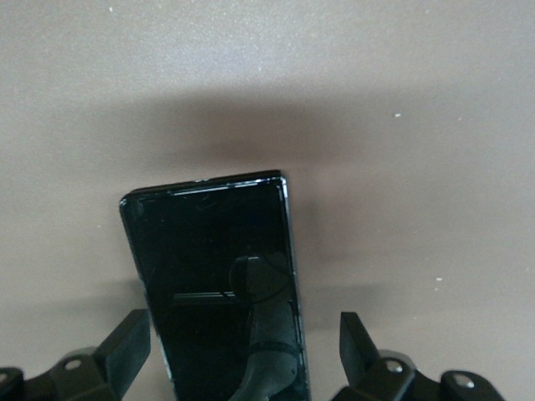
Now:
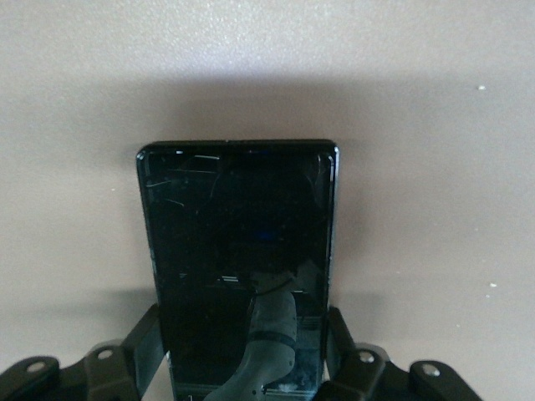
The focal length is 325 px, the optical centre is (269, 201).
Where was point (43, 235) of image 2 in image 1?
[42, 270]
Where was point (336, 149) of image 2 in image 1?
[282, 178]
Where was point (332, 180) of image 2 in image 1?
[282, 205]
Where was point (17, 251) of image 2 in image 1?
[19, 286]
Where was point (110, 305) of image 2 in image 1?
[105, 327]
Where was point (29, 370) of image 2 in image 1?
on the gripper
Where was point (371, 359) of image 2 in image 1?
on the gripper
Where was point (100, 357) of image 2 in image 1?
on the gripper
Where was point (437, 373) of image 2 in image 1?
on the gripper
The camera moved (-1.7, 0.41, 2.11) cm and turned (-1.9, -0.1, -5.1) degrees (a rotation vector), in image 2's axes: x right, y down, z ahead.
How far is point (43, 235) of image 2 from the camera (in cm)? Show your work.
In image 1: (42, 270)
Lens distortion: small
Corrected for the turn = (42, 270) rotated by (1.9, 0.1, 5.1) degrees = (39, 239)
Disparity in x = 39 - 43 = -4 px, too small to triangulate
Depth by eye ≈ 13.4 cm
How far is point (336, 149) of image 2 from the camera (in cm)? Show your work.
In image 1: (282, 178)
Lens distortion: small
Corrected for the turn = (282, 178) rotated by (1.9, 0.1, 5.1) degrees = (285, 168)
Disparity in x = 285 - 336 = -51 px
Pixels from centre = 285 - 269 = 16 px
Depth = (focal length × move right - pixels from centre × move ahead) / disparity = (325 × (-1.7) - 16 × 2.11) / (-51) = (-552.5 - 33.76) / (-51) = -586.26 / (-51) = 11.5 cm
